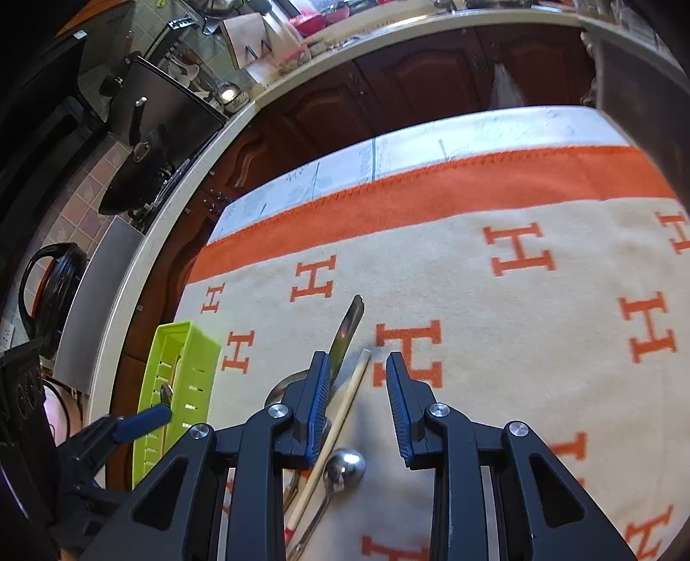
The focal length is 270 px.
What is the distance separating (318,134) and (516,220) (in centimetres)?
82.7

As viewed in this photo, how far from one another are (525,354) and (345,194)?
9.22 inches

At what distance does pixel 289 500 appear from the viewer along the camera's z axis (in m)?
0.147

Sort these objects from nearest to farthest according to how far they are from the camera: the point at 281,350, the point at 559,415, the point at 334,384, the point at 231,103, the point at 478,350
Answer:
the point at 559,415 → the point at 478,350 → the point at 334,384 → the point at 281,350 → the point at 231,103

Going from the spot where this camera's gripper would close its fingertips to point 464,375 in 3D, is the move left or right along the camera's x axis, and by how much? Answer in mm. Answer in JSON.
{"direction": "right", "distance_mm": 61}

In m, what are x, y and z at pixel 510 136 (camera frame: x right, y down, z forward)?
(0.166, -0.173, 0.213)

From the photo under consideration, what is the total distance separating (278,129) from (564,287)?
0.944 metres

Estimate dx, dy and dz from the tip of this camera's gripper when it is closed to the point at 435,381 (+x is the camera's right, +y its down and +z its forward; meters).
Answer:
(0.046, 0.014, 0.019)

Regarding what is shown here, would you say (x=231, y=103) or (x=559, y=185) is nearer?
(x=559, y=185)

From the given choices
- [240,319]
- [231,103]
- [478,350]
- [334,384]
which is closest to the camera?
[478,350]

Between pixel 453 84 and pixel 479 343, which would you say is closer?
pixel 479 343

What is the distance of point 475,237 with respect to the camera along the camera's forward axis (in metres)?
0.179

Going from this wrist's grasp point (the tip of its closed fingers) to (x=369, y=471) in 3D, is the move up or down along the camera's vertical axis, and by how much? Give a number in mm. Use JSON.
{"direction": "down", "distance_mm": 71}

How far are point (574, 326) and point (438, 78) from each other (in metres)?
0.776

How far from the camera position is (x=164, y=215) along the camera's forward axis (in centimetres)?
41.8

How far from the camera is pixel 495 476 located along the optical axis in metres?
0.060

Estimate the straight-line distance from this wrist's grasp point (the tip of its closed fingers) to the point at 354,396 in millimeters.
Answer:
49

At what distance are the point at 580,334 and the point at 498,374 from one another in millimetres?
58

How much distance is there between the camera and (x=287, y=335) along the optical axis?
0.220m

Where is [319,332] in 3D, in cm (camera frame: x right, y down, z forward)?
(-2.9, 2.8, 20.6)

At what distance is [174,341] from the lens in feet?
0.972

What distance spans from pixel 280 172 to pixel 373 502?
34.76 inches

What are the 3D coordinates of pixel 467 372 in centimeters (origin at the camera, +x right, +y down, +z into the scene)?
(6.5, 4.4, 14.1)

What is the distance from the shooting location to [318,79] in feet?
1.938

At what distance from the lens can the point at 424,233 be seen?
202 millimetres

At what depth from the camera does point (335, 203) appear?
0.278 metres

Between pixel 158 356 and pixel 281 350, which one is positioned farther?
pixel 158 356
